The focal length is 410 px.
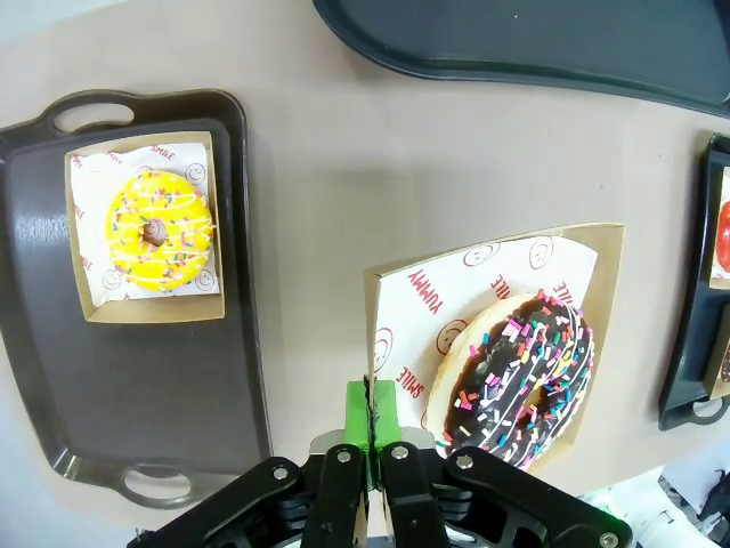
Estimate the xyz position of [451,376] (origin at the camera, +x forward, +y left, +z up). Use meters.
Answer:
(0.162, -0.035, -0.039)

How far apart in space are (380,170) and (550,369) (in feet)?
0.72

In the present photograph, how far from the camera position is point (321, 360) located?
1.220 ft

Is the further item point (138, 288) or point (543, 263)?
point (138, 288)

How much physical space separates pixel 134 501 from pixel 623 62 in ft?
2.29

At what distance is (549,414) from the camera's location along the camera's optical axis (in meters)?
0.18

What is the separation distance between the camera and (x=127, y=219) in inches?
11.04

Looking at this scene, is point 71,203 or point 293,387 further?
point 293,387

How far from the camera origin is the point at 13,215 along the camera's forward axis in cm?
29.9

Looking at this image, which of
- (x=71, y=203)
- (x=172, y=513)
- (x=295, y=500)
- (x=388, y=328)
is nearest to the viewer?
(x=295, y=500)

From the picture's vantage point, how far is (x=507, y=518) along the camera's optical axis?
0.280 ft

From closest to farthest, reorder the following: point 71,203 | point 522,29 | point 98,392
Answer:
point 71,203 → point 522,29 → point 98,392

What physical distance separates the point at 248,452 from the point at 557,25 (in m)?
0.52

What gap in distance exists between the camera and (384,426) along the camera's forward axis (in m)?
0.12

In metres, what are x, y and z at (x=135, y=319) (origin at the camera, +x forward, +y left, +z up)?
(0.308, 0.191, -0.033)

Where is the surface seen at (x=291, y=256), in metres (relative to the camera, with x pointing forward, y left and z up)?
(0.344, 0.061, 0.020)

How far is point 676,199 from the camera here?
36.8cm

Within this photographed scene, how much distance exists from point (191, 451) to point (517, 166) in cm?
42.7

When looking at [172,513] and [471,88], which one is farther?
[172,513]

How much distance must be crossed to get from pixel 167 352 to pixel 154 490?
18.3cm

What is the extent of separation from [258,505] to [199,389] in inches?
12.16

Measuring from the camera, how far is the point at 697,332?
415mm

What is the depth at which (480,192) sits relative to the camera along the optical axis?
34.5 centimetres
